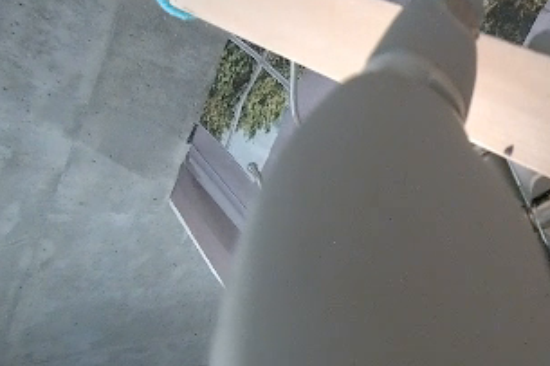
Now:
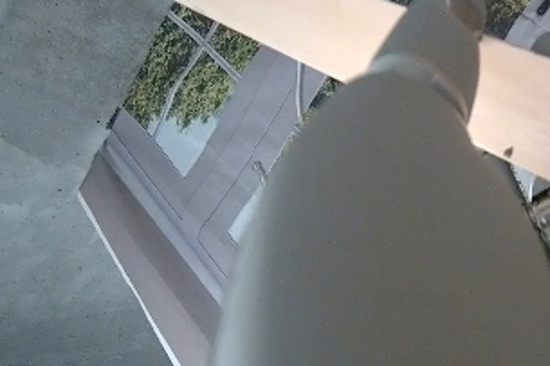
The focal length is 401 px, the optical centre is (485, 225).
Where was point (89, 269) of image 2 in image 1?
[182, 265]
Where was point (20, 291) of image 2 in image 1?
[132, 285]
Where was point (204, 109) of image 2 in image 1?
[266, 120]
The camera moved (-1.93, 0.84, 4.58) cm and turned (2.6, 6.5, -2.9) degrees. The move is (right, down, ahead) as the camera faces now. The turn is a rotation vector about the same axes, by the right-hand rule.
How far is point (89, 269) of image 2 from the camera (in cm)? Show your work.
Same point in image 1: (182, 265)
Lens distortion: small
With the camera's turn undone = (182, 265) rotated by (-2.6, -6.5, 2.9) degrees = (99, 270)
Disparity in x = 99 − 89 = 10 px
Pixels from centre = 99 − 485 = -386 px
Depth = (focal length × move right − pixels from centre × move ahead) / disparity = (401 × (-1.93) − (-386) × 4.58) / 10 = (-773.93 − (-1767.88)) / 10 = 993.95 / 10 = 99.4 cm
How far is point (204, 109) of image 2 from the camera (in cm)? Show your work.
Same point in image 1: (266, 120)
Lens distortion: small, but non-square pixels can throw off triangulation
Estimated depth ≈ 72.8 cm
